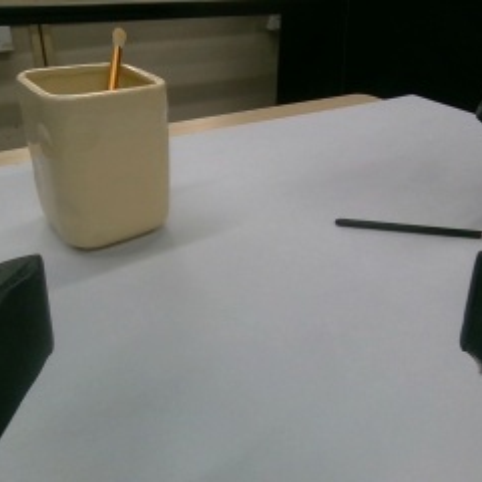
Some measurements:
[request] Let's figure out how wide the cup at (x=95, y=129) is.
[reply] 9.1 cm.
